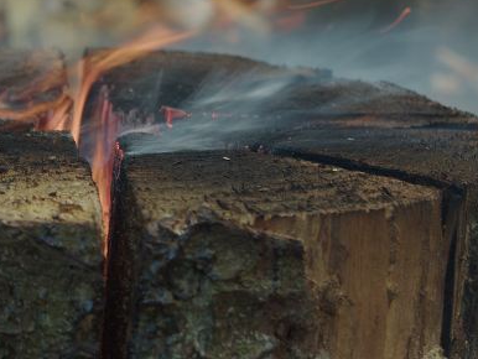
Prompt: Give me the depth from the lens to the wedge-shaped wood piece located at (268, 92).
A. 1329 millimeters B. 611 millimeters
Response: B.

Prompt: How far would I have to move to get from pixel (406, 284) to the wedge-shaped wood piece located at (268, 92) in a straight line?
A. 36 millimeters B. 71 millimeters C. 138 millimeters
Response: C.

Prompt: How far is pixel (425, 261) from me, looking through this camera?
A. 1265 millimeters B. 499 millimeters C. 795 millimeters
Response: B.

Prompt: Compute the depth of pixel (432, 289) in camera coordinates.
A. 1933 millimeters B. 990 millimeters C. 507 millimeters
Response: C.

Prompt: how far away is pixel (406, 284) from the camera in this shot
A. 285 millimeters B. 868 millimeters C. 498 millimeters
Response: C.

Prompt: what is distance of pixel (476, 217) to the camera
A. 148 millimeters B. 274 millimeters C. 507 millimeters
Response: C.

